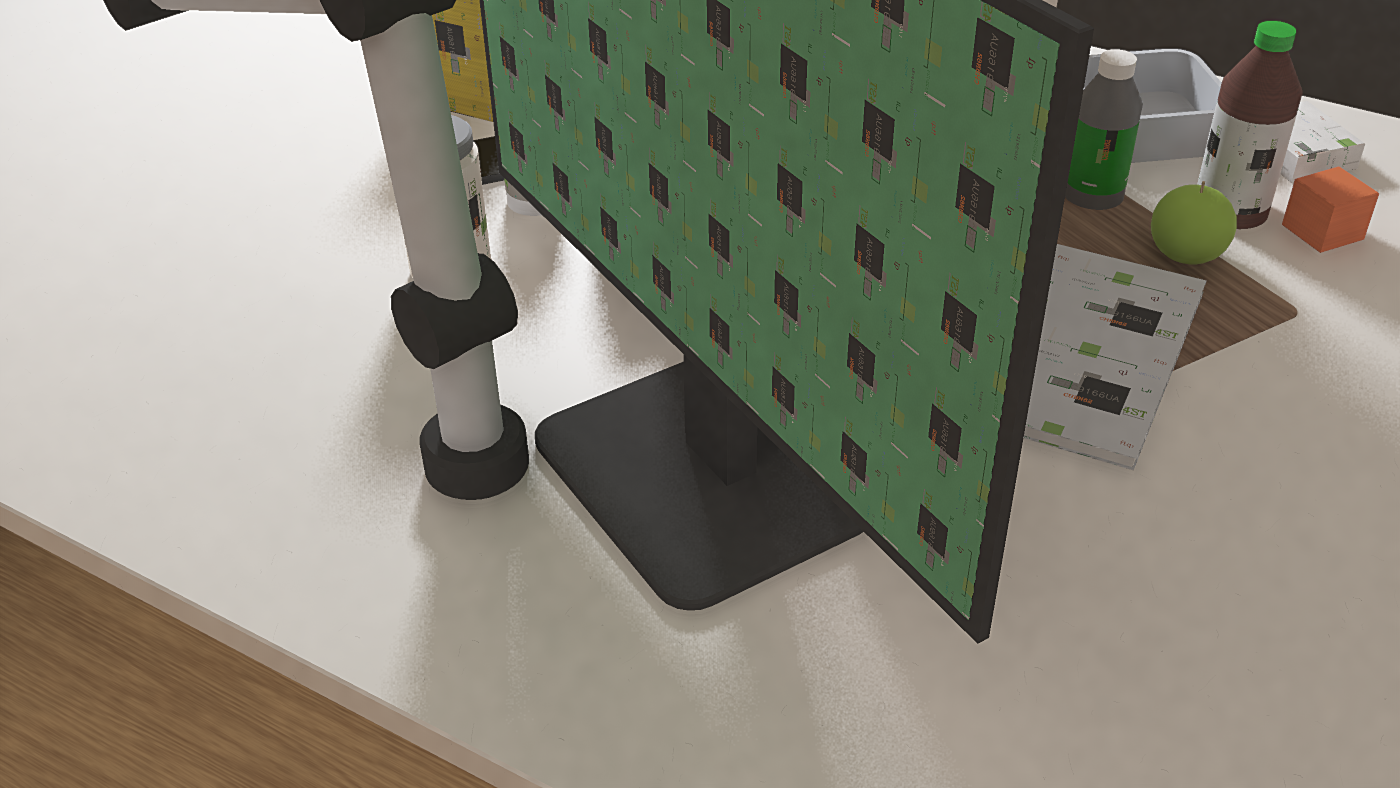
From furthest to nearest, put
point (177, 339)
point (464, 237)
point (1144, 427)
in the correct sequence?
point (177, 339), point (1144, 427), point (464, 237)

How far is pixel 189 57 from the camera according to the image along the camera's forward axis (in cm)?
156.5

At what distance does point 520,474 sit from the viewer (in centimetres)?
105.0

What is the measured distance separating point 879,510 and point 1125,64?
1.929 feet

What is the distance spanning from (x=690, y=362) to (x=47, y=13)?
1.042 meters

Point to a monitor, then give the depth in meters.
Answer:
[801,268], 0.818 meters

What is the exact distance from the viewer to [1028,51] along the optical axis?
0.598 m

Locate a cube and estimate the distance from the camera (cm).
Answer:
(1330,209), 123.9 cm

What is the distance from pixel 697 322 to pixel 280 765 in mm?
972

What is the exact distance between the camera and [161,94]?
1504 millimetres

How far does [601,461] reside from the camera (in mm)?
1058

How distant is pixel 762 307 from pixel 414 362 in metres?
0.391

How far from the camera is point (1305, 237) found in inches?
50.19

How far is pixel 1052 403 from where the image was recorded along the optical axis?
3.599 ft

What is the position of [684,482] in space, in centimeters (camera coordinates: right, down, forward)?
(-1.1, 6.2, 104.0)

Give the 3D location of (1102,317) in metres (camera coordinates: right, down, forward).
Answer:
(0.320, -0.061, 1.177)

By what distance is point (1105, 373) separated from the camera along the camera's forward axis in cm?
112.3

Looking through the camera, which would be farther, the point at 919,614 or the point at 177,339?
the point at 177,339

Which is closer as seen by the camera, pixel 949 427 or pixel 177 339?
pixel 949 427
